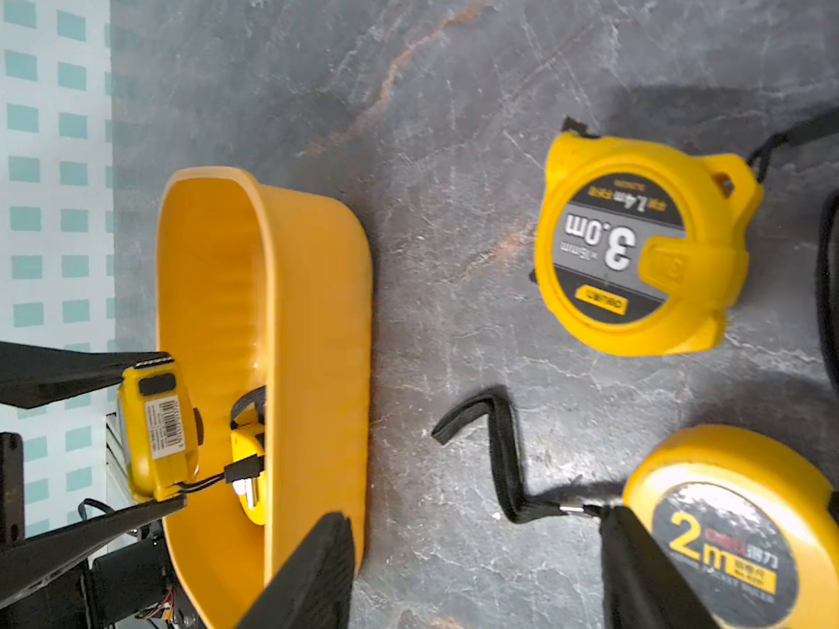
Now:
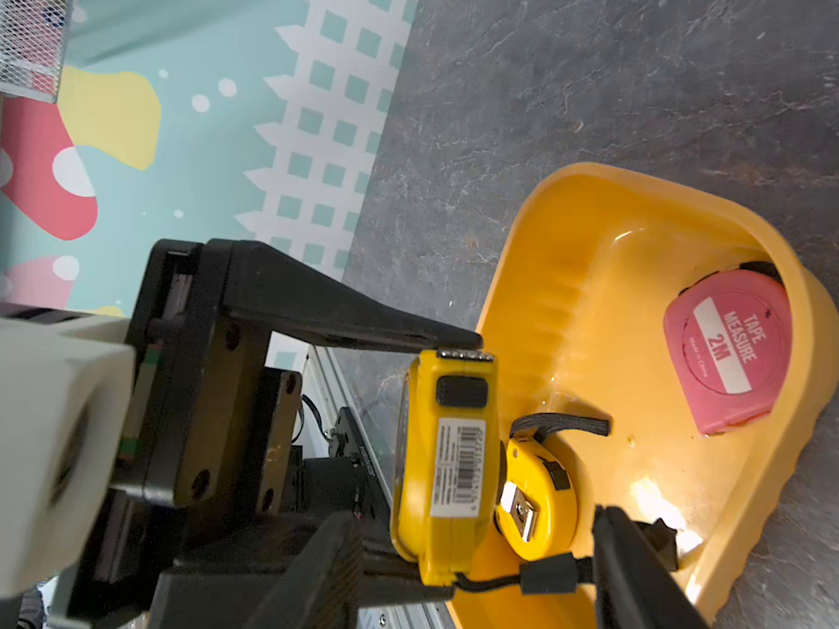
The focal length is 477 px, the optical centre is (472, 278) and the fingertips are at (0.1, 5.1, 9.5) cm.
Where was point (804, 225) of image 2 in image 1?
[343, 172]
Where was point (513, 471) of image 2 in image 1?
[236, 451]
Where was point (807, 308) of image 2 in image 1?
[264, 222]
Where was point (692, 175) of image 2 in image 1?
[290, 160]
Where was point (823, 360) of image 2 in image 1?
[303, 255]
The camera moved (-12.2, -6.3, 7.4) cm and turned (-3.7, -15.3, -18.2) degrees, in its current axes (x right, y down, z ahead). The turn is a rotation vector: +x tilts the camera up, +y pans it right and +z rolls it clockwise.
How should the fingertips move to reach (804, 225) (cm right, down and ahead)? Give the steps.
Same point in image 1: (343, 172)
Lens distortion: small
With the camera's turn undone = (343, 172) rotated by (3.7, 15.3, 18.2) degrees = (514, 128)
Disparity in x = 514 - 804 = -290 px
Pixels from centre = 514 - 472 = 42 px
Depth = (focal length * move right - pixels from centre * move ahead) / disparity = (477 * (-12.2) - 42 * 7.4) / (-290) = (-5819.4 - 310.8) / (-290) = -6130.2 / (-290) = 21.1 cm
Right of the camera: about 14.8 cm
Down from the camera: about -2.2 cm
Offset = (right, down, depth) - fingertips = (14.8, -2.2, 21.1) - (0.1, 5.1, 9.5) = (14.7, -7.3, 11.6) cm
Between the fingers? no
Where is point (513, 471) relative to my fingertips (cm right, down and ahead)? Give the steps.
Same point in image 1: (236, 451)
Lens distortion: small
With the camera's turn undone = (236, 451) rotated by (3.7, 15.3, 18.2) degrees = (348, 349)
Disparity in x = 348 - 513 = -165 px
Pixels from centre = 348 - 472 = -124 px
Depth = (focal length * move right - pixels from centre * move ahead) / disparity = (477 * (-12.2) - (-124) * 7.4) / (-165) = (-5819.4 - (-917.6)) / (-165) = -4901.8 / (-165) = 29.7 cm
Right of the camera: about 2.6 cm
Down from the camera: about 11.2 cm
Offset = (right, down, depth) - fingertips = (2.6, 11.2, 29.7) - (0.1, 5.1, 9.5) = (2.5, 6.1, 20.2) cm
Between the fingers? no
